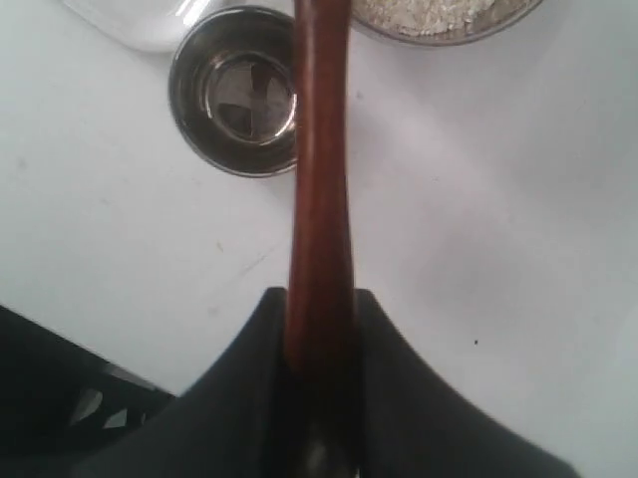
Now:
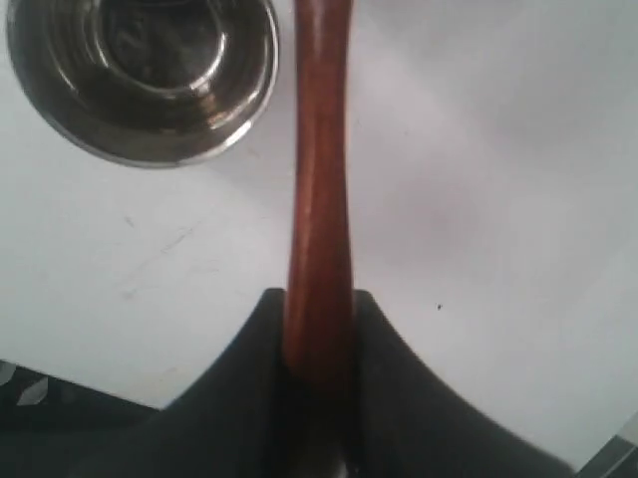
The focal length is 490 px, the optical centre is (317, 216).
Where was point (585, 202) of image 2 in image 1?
[601, 267]
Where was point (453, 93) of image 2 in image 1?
[473, 172]
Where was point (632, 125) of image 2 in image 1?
[634, 202]
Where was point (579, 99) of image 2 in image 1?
[582, 178]
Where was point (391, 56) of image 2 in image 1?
[422, 144]
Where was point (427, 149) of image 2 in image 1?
[455, 216]
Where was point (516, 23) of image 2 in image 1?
[521, 120]
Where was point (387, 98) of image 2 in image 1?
[420, 175]
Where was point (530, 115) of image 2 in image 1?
[540, 190]
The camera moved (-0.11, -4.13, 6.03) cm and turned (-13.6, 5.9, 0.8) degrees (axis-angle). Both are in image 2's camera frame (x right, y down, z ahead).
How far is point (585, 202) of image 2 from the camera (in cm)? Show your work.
Same point in image 1: (601, 267)
Lens distortion: small
With the camera's turn undone = (601, 267) rotated by (13.6, -5.9, -0.8) degrees = (538, 147)
Shift in y = 147 − 202 = -55 px
Pixels from centre = 147 − 216 = -69 px
Depth = (focal length × move down − pixels from centre × move ahead) ÷ shift = (490 × (-4.13) − (-69) × 6.03) ÷ (-55) = (-2023.7 − (-416.07)) ÷ (-55) = -1607.63 ÷ (-55) = 29.2 cm
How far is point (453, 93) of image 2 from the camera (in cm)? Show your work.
Same point in image 1: (473, 172)
Lens distortion: small
With the camera's turn undone = (473, 172) rotated by (13.6, -5.9, -0.8) degrees = (424, 51)
Shift in y = 51 − 93 = -42 px
Pixels from centre = 51 − 216 = -165 px
Depth = (focal length × move down − pixels from centre × move ahead) ÷ shift = (490 × (-4.13) − (-165) × 6.03) ÷ (-42) = (-2023.7 − (-994.95)) ÷ (-42) = -1028.75 ÷ (-42) = 24.5 cm
